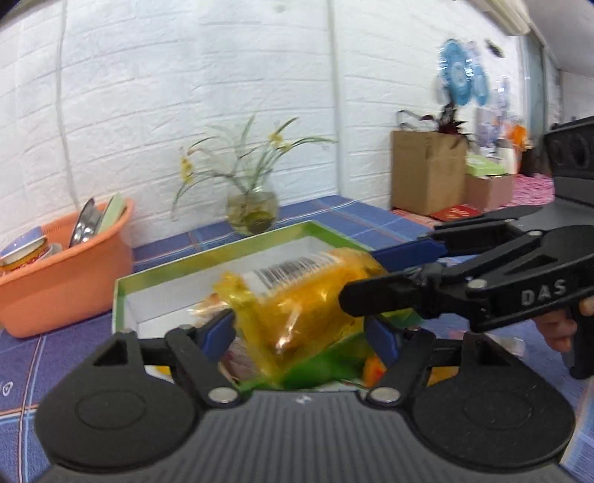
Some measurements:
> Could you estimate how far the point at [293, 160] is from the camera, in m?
0.662
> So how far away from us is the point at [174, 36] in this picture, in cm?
40.0
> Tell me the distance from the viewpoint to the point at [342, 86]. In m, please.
0.643
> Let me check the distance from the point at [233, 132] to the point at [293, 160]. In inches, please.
6.7
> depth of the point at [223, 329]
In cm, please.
12.6
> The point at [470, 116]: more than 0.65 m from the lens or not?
yep
